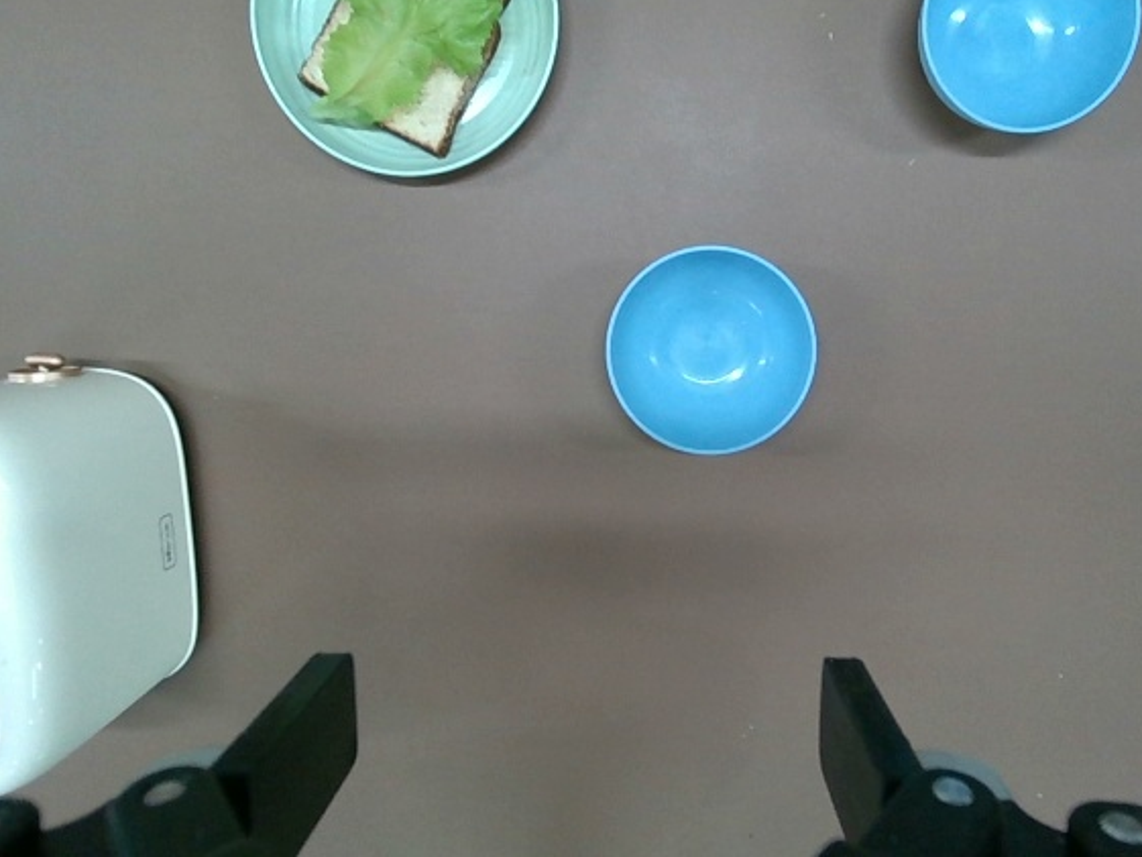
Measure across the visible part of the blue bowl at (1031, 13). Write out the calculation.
Actual size ≈ 12.8 cm
Edge pixels: (921, 17), (1140, 17)
Apparent size = 1140 − 921 = 219 px
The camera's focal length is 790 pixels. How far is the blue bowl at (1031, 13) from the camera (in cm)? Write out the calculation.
Depth = focal length × actual size ÷ apparent size = 790 × 12.8 ÷ 219 = 46.2 cm
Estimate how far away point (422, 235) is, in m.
0.542
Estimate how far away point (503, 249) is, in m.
0.543
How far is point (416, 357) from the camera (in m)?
0.553
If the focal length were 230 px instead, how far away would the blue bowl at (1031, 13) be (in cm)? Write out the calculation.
Depth = focal length × actual size ÷ apparent size = 230 × 12.8 ÷ 219 = 13.4 cm
